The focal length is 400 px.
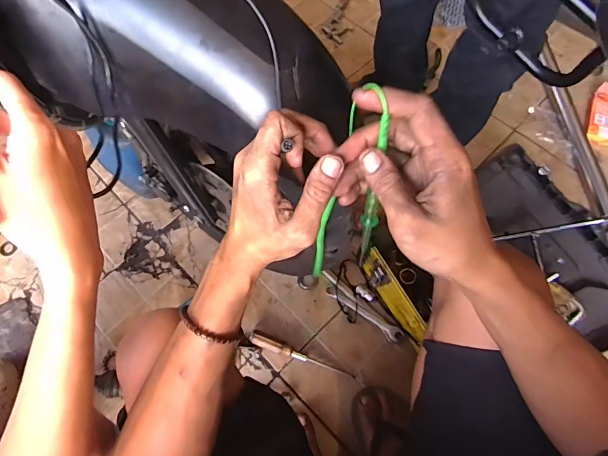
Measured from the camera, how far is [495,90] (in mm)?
719

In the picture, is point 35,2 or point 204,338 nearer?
point 204,338

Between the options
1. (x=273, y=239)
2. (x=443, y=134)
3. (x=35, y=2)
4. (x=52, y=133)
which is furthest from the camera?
(x=35, y=2)

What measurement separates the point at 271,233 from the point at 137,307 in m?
0.582

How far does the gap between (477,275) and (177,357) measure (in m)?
0.262

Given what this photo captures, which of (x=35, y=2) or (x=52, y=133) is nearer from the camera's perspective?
(x=52, y=133)

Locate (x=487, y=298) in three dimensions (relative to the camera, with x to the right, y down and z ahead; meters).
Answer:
(0.142, 0.055, 0.318)

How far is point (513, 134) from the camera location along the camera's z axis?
1002 millimetres

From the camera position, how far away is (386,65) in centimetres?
94.5

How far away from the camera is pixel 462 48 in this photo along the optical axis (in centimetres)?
71.4

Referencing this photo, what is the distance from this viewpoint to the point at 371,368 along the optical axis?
0.771 meters

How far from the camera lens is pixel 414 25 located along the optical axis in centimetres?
86.0

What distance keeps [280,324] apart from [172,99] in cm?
50.9

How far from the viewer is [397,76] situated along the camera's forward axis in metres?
0.952

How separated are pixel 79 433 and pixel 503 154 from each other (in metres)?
0.769

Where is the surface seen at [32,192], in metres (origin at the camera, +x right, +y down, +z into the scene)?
(-0.168, -0.022, 0.239)

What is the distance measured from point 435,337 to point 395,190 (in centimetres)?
23.4

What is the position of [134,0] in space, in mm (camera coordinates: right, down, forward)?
(-174, -233, 401)

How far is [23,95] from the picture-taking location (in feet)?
0.819

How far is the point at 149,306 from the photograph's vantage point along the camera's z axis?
2.613 feet

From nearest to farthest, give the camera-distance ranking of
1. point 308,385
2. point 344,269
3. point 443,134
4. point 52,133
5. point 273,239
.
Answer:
point 52,133, point 443,134, point 273,239, point 308,385, point 344,269

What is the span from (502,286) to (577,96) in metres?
0.936

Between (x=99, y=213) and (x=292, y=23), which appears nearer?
(x=292, y=23)
